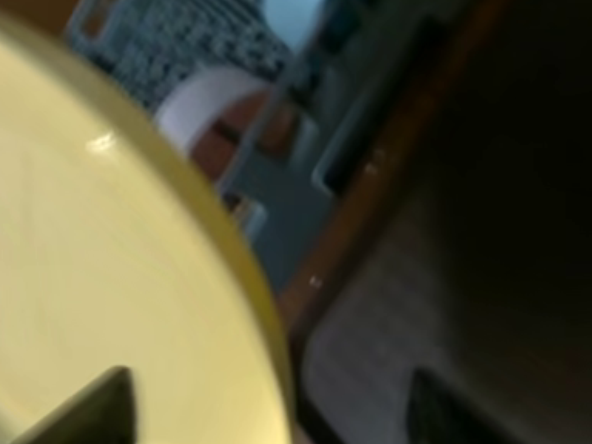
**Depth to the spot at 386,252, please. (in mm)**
approx. 354 mm

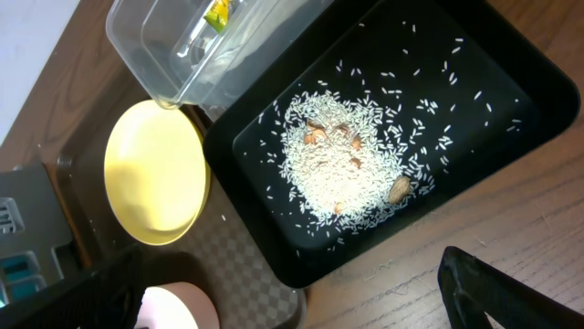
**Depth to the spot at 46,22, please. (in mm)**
approx. 473 mm

